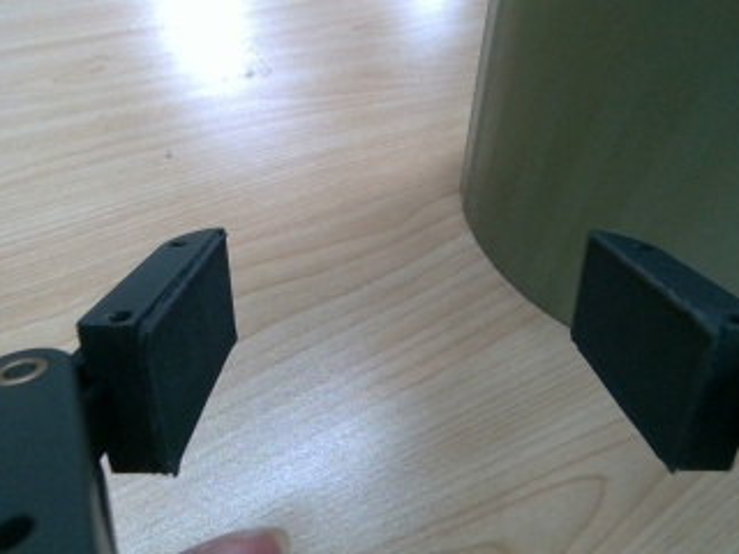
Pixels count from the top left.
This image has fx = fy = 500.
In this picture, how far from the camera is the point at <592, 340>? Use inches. 4.0 inches.
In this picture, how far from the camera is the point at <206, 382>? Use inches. 3.7 inches.
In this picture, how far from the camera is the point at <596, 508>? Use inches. 5.9 inches.
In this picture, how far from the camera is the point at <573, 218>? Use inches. 6.2 inches.
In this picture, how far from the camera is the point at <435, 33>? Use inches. 13.0 inches.
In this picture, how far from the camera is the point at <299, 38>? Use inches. 12.3 inches.
